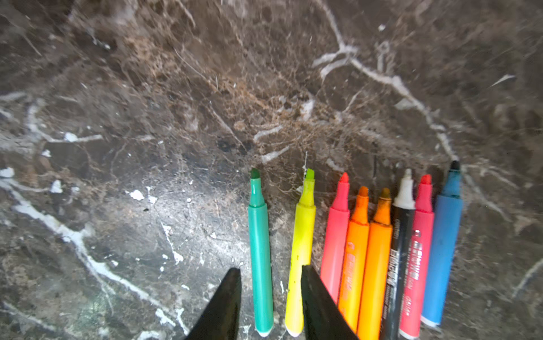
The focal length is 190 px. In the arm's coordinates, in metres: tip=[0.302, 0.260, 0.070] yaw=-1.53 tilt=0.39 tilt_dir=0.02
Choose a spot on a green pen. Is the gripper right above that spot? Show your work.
Green pen: at (260, 250)
Spot straight below the gripper: (270, 234)
Error right in the image: about -0.007 m
Error up in the image: about -0.009 m
Image right, in the arm's axes = (cos(yaw), sin(yaw)) = (cos(-1.53), sin(-1.53)) = (0.041, -0.999)
Image up, in the arm's axes = (-sin(yaw), cos(yaw)) = (0.999, 0.041)
Move = error right * image right + error up * image up = -0.007 * (0.041, -0.999) + (-0.009) * (0.999, 0.041) = (-0.009, 0.007) m
Target = tip + move = (0.302, 0.260) + (-0.009, 0.007) = (0.293, 0.267) m
Distance to move = sqrt((-0.009)^2 + 0.007^2) = 0.011 m
Lined up (within 0.02 m)? 0.011 < 0.02, so yes
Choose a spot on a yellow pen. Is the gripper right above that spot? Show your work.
Yellow pen: at (301, 244)
Spot straight below the gripper: (270, 234)
Error right in the image: about 0.023 m
Error up in the image: about -0.005 m
Image right, in the arm's axes = (cos(yaw), sin(yaw)) = (cos(-1.53), sin(-1.53)) = (0.041, -0.999)
Image up, in the arm's axes = (-sin(yaw), cos(yaw)) = (0.999, 0.041)
Move = error right * image right + error up * image up = 0.023 * (0.041, -0.999) + (-0.005) * (0.999, 0.041) = (-0.004, -0.023) m
Target = tip + move = (0.302, 0.260) + (-0.004, -0.023) = (0.298, 0.237) m
Distance to move = sqrt((-0.004)^2 + (-0.023)^2) = 0.023 m
Lined up (within 0.02 m)? 0.023 >= 0.02, so no
